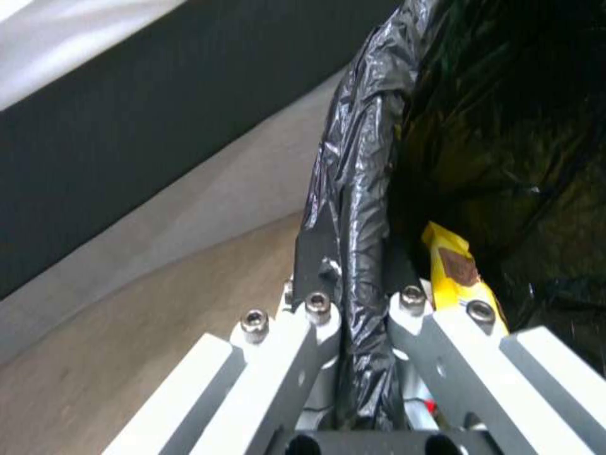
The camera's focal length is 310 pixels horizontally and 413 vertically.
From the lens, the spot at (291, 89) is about 34.6cm away.
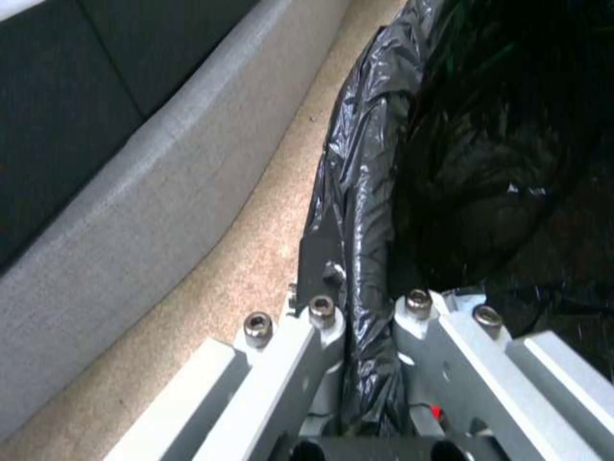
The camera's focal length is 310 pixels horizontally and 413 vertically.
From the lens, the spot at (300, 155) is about 57.1cm away.
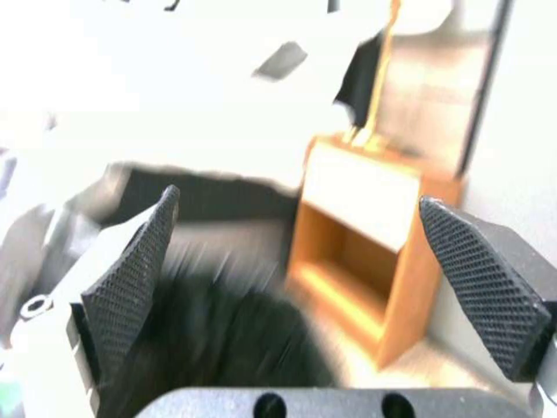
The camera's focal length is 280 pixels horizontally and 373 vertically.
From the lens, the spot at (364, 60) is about 109.7cm away.
